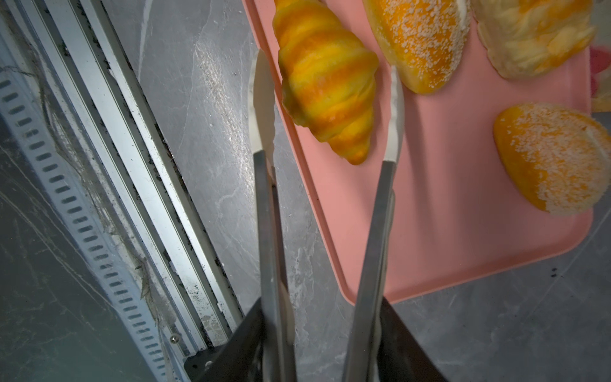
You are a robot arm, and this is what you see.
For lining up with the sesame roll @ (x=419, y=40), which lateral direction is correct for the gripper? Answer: right
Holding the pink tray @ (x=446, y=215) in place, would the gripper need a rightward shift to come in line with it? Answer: yes
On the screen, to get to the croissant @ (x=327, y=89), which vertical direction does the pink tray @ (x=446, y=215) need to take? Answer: up
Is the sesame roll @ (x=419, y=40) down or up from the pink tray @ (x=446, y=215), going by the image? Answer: up
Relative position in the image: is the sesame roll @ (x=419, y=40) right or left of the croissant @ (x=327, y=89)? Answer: right
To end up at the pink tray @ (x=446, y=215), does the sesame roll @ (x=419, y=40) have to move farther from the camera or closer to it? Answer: farther
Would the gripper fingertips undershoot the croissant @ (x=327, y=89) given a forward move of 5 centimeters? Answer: yes
